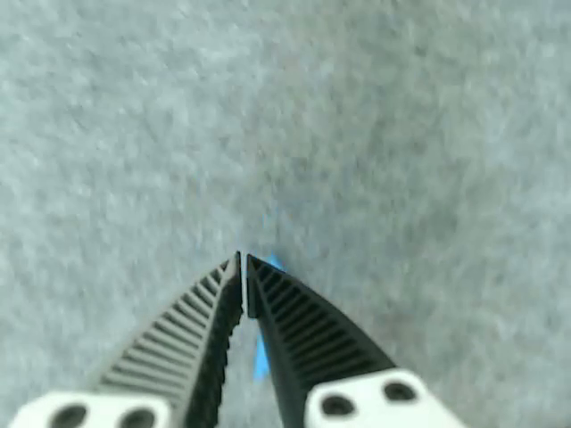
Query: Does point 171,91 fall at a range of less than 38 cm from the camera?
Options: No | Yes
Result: Yes
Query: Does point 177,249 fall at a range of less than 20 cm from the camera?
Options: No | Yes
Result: Yes
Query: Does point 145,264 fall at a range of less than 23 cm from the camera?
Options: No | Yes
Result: Yes
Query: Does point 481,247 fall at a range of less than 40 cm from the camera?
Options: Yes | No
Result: Yes
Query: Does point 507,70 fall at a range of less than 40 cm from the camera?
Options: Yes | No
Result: Yes
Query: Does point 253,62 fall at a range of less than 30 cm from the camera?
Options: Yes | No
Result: Yes
